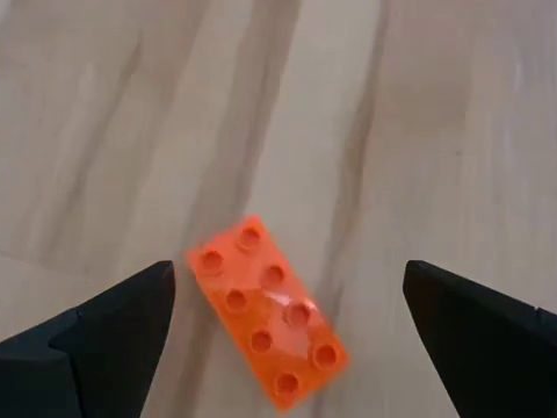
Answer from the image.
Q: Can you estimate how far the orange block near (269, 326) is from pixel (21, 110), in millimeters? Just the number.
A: 141
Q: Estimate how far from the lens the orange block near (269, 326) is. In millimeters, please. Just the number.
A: 127
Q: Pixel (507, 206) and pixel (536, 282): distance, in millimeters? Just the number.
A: 35
